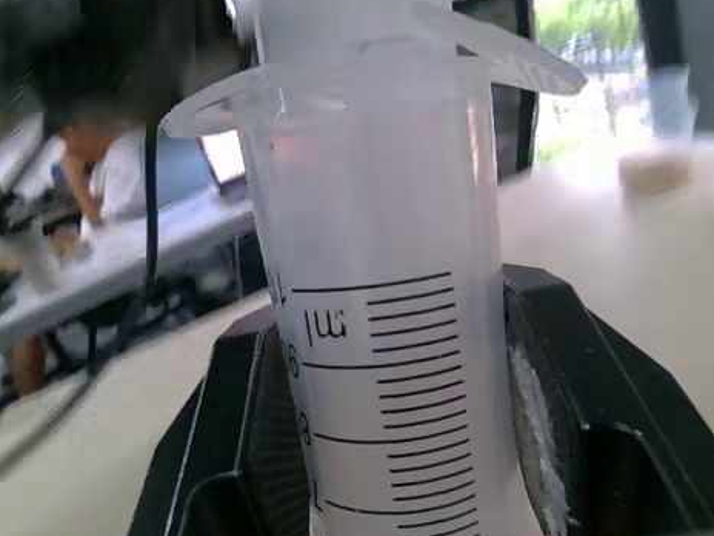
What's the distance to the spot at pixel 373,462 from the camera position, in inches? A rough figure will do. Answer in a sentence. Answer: The camera sees the spot at pixel 373,462 at a depth of 3 in.
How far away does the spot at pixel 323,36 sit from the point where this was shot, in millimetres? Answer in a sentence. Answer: Along the camera's viewing axis, the spot at pixel 323,36 is 76 mm out.
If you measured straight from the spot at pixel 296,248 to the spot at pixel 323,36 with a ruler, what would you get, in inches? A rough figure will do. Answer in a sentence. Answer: Taking depth into account, the spot at pixel 296,248 and the spot at pixel 323,36 are 1 in apart.
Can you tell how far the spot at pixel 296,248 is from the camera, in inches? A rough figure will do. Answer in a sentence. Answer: The distance from the camera to the spot at pixel 296,248 is 3 in.
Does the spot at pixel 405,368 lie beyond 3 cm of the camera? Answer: Yes.
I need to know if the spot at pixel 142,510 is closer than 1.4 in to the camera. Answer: No.
